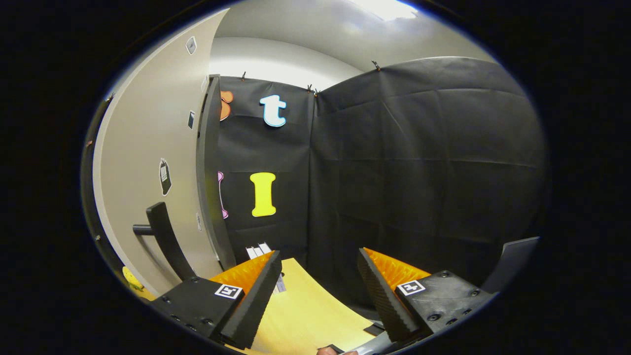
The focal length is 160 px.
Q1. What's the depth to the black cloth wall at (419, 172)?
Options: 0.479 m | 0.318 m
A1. 0.479 m

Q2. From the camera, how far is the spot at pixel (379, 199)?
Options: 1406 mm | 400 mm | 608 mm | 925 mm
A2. 608 mm

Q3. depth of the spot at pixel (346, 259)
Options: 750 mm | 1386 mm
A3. 750 mm

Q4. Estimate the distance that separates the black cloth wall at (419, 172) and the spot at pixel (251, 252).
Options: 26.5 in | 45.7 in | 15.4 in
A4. 26.5 in

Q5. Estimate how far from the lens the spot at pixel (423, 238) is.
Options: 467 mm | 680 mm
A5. 467 mm

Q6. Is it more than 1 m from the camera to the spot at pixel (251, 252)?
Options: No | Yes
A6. No

